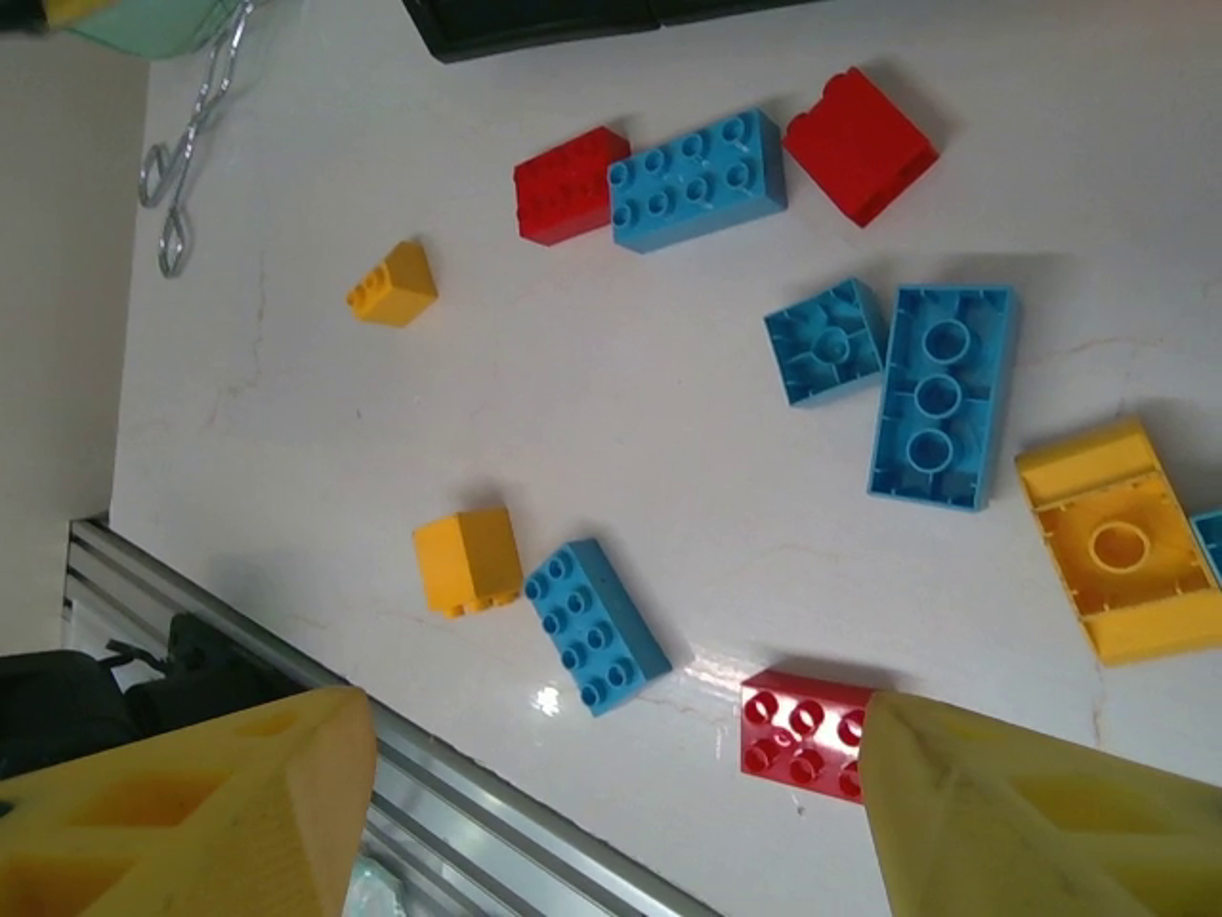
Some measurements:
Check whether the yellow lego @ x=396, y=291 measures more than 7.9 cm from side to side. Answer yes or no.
no
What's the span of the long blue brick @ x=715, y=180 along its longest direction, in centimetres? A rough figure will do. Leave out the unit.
6
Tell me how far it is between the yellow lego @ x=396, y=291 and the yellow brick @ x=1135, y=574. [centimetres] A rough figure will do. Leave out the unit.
31
